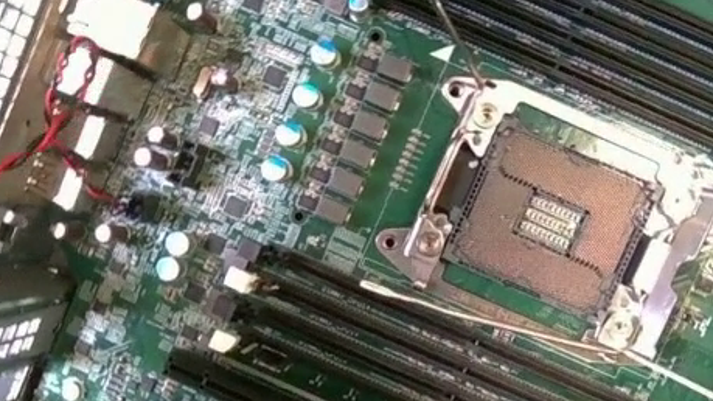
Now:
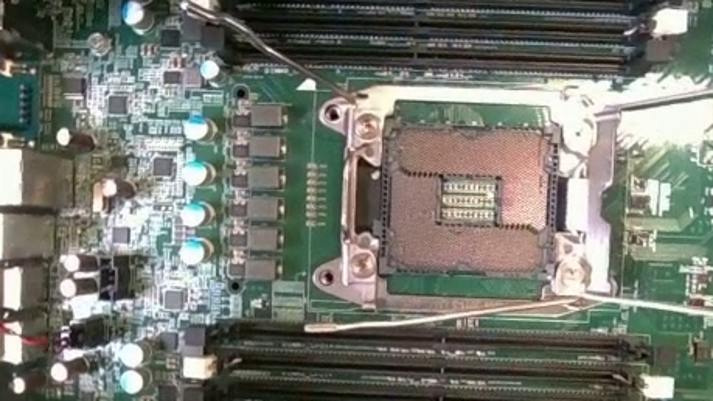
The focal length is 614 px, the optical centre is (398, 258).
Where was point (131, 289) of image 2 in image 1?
[198, 181]
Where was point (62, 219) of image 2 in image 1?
[158, 89]
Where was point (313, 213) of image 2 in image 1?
[399, 176]
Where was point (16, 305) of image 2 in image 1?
[87, 153]
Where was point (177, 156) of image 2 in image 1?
[292, 72]
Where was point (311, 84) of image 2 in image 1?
[446, 54]
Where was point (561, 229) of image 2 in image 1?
[626, 282]
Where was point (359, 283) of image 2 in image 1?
[419, 259]
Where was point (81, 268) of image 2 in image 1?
[161, 142]
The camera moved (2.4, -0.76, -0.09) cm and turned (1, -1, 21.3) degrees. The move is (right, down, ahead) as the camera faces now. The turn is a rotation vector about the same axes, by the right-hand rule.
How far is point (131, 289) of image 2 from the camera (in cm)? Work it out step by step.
Match in image 1: (198, 181)
Lens distortion: small
With the camera's turn undone = (198, 181) rotated by (-1, 1, -21.3) degrees = (198, 267)
Disparity in x = 198 - 131 = 67 px
Pixels from centre = 198 - 398 = -200 px
Depth = (focal length * move right - pixels from centre * move ahead) / disparity = (614 * 2.4 - (-200) * (-0.09)) / 67 = (1473.6 - 18) / 67 = 1455.6 / 67 = 21.7 cm
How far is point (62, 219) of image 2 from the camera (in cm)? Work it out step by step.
Match in image 1: (158, 89)
Lens distortion: small
With the camera's turn undone = (158, 89) rotated by (-1, 1, -21.3) degrees = (128, 197)
Disparity in x = 128 - 62 = 66 px
Pixels from centre = 128 - 398 = -270 px
Depth = (focal length * move right - pixels from centre * move ahead) / disparity = (614 * 2.4 - (-270) * (-0.09)) / 66 = (1473.6 - 24.3) / 66 = 1449.3 / 66 = 22.0 cm
